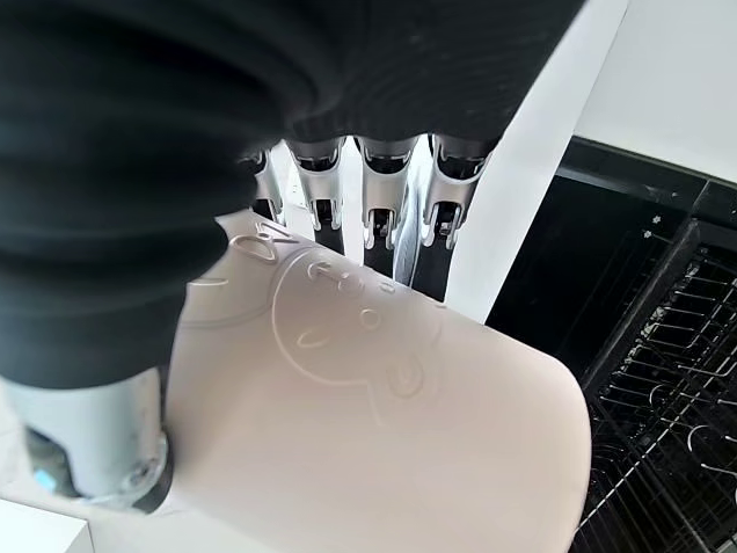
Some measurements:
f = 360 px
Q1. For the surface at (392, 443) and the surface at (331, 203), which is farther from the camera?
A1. surface at (331, 203)

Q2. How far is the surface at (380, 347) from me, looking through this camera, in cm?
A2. 8.7

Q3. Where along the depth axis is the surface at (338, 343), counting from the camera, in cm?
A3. 8.4

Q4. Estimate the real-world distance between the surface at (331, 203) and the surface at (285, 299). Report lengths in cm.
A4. 7.1

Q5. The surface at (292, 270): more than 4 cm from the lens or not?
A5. yes

